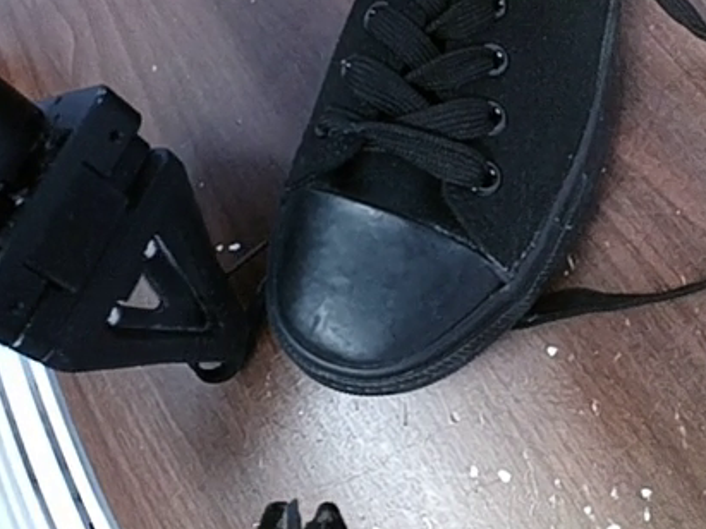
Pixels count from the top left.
(1) Compute the norm of the vector from the point at [150, 416] to the point at [579, 304]. Answer in mm.
Solution: 175mm.
(2) Compute the norm of the vector from the point at [497, 495] to the point at [521, 447]. Answer in mm.
Solution: 18mm.
(3) Compute the norm of the vector from the point at [607, 12] to the point at [14, 191]. Answer in mm.
Solution: 168mm.
(4) Is the point at [150, 416] nearer the camera than the point at [579, 304], or is it the reverse?
Solution: The point at [579, 304].
(5) In this picture, how far from the camera is the point at [14, 191]? Answer in mm.
Solution: 126mm.
(6) Need depth of the point at [12, 376] from the camera. Answer in mm.
Solution: 275mm.
(7) What distance separates the point at [497, 495] from the camera? Answer in mm.
Solution: 173mm.
